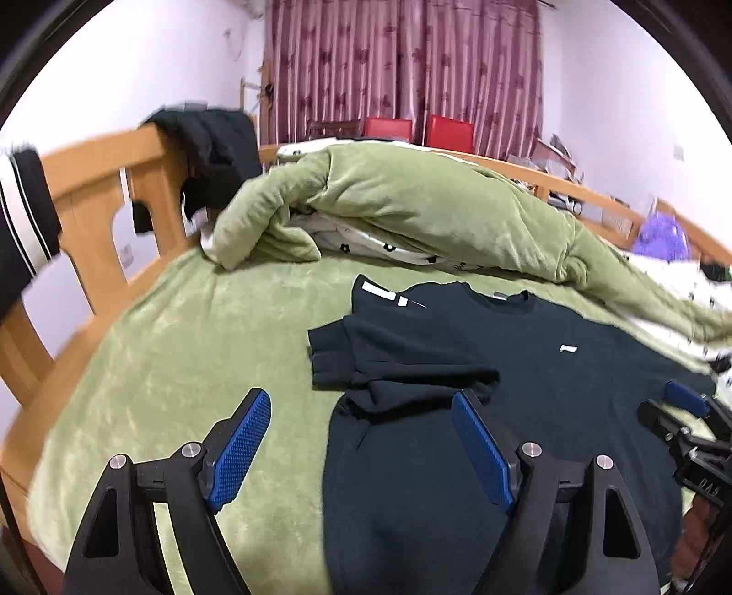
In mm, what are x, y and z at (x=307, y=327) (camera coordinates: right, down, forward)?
(-88, 14, 452)

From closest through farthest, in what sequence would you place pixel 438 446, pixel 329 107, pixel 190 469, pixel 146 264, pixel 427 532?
pixel 190 469 → pixel 427 532 → pixel 438 446 → pixel 146 264 → pixel 329 107

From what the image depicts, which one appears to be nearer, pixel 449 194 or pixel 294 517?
pixel 294 517

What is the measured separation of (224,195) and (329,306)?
1.370 ft

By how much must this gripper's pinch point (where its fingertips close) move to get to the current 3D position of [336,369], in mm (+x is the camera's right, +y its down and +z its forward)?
(-32, 29, 223)

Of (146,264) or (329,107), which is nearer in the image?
(146,264)

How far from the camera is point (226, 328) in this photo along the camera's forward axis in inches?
17.46

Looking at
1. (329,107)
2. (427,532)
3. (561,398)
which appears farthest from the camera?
(329,107)

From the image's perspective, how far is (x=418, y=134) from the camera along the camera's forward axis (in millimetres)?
1789

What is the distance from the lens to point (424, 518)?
212 mm

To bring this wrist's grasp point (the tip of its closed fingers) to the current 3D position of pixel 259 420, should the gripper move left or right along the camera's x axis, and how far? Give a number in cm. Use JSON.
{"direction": "left", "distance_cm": 4.0}

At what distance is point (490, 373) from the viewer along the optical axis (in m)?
0.33

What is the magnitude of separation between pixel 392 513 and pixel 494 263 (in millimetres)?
552

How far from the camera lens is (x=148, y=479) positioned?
0.183ft

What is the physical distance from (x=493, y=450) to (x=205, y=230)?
80.4 cm

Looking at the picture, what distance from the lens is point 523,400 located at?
0.33 metres

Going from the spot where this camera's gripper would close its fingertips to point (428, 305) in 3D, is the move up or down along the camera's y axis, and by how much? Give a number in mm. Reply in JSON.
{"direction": "up", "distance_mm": 60}

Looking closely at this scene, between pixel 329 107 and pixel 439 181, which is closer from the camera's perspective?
pixel 439 181

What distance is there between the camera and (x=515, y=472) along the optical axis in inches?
2.45

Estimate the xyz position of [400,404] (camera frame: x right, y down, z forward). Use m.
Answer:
(0.044, 0.097, 0.309)

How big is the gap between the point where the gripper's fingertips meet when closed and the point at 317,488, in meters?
0.19

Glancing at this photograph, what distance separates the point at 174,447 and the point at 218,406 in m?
0.09

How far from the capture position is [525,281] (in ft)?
1.96

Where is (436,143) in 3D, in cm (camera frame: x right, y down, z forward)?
(54.1, -127.1, 171.0)

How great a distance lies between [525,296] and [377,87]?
204.9 cm

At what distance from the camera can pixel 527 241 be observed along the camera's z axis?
561 mm

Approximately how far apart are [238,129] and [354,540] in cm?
94.2
